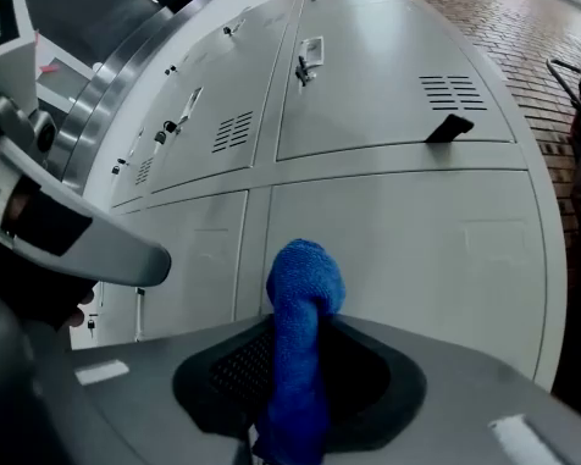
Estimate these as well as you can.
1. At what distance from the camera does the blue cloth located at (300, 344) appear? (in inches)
Approx. 3.1 inches.
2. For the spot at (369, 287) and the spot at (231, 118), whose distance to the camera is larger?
The spot at (231, 118).
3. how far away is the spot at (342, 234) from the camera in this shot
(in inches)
Approx. 6.1 inches.
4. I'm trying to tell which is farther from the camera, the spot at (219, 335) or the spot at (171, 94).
The spot at (171, 94).
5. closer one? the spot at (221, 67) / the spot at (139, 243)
The spot at (139, 243).
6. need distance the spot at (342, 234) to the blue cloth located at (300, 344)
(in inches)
Approx. 3.9 inches.
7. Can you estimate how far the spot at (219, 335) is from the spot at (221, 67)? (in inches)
Approx. 21.4 inches.
